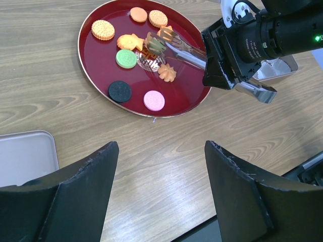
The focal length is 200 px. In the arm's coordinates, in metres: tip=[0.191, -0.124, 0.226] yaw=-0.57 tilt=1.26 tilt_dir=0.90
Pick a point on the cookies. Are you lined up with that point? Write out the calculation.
Cookies: at (128, 41)
Where the gripper would land if it went straight down: (125, 175)
Error right in the picture ≈ -0.011 m
Error up in the picture ≈ 0.275 m
Picture right, in the arm's axes = (cos(yaw), sin(yaw)) = (cos(-0.57), sin(-0.57)) = (0.842, -0.540)
Picture up, in the arm's axes = (-sin(yaw), cos(yaw)) = (0.540, 0.842)
Move = error right × picture right + error up × picture up = -0.011 × (0.842, -0.540) + 0.275 × (0.540, 0.842) = (0.139, 0.237) m
Target = tip + move = (0.191, -0.124) + (0.139, 0.237) = (0.330, 0.113) m
Distance to move = √(0.139² + 0.237²) = 0.275 m
Lined up (within 0.02 m)? 0.275 ≥ 0.02, so no
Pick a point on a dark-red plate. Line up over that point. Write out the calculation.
Dark-red plate: at (101, 75)
Where the gripper would land if it went straight down: (125, 175)
Error right in the picture ≈ -0.058 m
Error up in the picture ≈ 0.186 m
Picture right, in the arm's axes = (cos(yaw), sin(yaw)) = (cos(-0.57), sin(-0.57)) = (0.842, -0.540)
Picture up, in the arm's axes = (-sin(yaw), cos(yaw)) = (0.540, 0.842)
Move = error right × picture right + error up × picture up = -0.058 × (0.842, -0.540) + 0.186 × (0.540, 0.842) = (0.052, 0.188) m
Target = tip + move = (0.191, -0.124) + (0.052, 0.188) = (0.243, 0.064) m
Distance to move = √(0.052² + 0.188²) = 0.195 m
Lined up to begin with (within 0.02 m)? 0.195 ≥ 0.02, so no
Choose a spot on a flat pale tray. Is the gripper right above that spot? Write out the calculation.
Flat pale tray: at (20, 156)
Where the gripper would land if it went straight down: (125, 175)
Error right in the picture ≈ -0.161 m
Error up in the picture ≈ 0.021 m
Picture right, in the arm's axes = (cos(yaw), sin(yaw)) = (cos(-0.57), sin(-0.57)) = (0.842, -0.540)
Picture up, in the arm's axes = (-sin(yaw), cos(yaw)) = (0.540, 0.842)
Move = error right × picture right + error up × picture up = -0.161 × (0.842, -0.540) + 0.021 × (0.540, 0.842) = (-0.124, 0.105) m
Target = tip + move = (0.191, -0.124) + (-0.124, 0.105) = (0.067, -0.019) m
Distance to move = √((-0.124)² + 0.105²) = 0.162 m
Lined up (within 0.02 m)? 0.162 ≥ 0.02, so no
